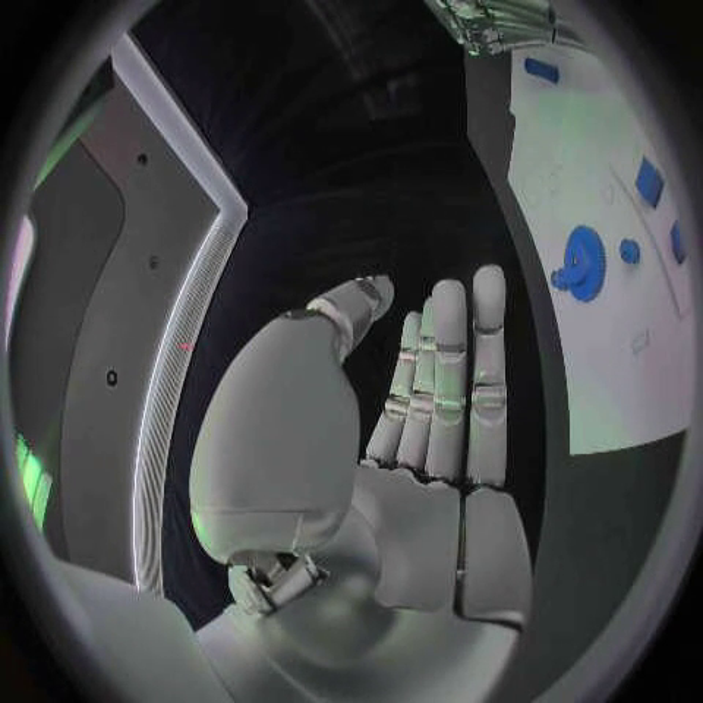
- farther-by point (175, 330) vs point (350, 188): 27.4 centimetres
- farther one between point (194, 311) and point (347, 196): Point (194, 311)
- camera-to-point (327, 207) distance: 95.7 centimetres
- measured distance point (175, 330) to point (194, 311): 20.2 centimetres
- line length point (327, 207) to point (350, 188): 15.1 centimetres
